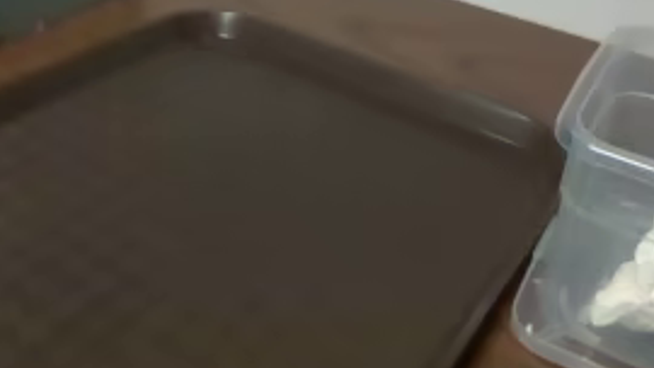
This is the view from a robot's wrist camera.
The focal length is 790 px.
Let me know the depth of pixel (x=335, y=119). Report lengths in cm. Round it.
47 cm
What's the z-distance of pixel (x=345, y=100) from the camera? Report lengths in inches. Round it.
19 in
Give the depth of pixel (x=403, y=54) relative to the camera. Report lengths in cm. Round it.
55 cm
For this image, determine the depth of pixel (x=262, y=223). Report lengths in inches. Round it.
15 in
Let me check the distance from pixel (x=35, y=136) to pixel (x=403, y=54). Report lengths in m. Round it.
0.25 m
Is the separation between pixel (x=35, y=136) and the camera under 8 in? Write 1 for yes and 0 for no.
0
